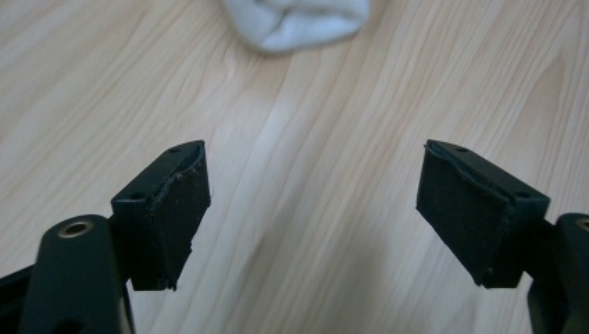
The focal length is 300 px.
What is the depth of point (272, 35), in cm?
17.8
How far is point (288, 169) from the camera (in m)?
0.14
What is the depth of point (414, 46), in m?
0.17
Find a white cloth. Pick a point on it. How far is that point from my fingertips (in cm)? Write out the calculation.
Where the fingertips would meet: at (321, 172), depth ≈ 11.2 cm
White cloth: at (281, 25), depth ≈ 18.3 cm
Ahead = object depth − fingertip depth = 18.3 − 11.2 = 7.1 cm
Right of the fingertips ≈ -1.8 cm
Down from the fingertips ≈ -8.8 cm
Distance = √(ahead² + right² + down²) = √(7.1² + (-1.8)² + (-8.8)²) = 11.4 cm
